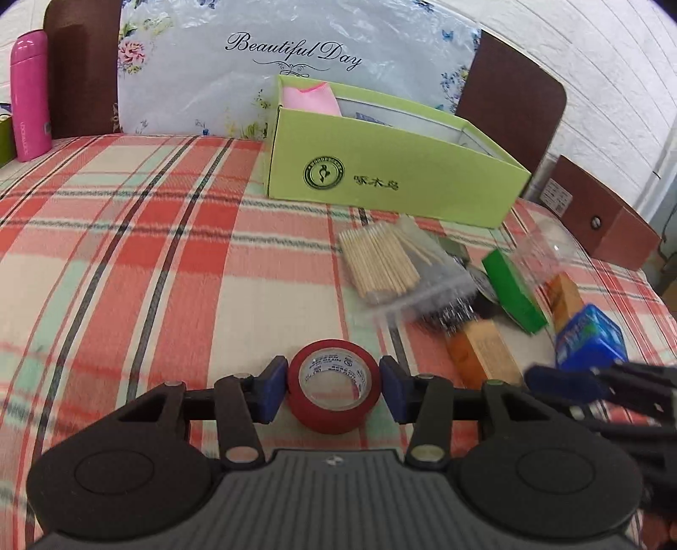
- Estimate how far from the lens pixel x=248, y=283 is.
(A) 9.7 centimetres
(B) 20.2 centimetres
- B
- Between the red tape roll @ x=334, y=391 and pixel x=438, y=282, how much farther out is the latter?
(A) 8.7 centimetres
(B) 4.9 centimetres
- B
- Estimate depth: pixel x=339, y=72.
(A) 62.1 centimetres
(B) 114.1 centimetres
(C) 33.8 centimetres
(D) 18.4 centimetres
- C
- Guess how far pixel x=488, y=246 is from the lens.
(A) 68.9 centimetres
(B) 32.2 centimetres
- B
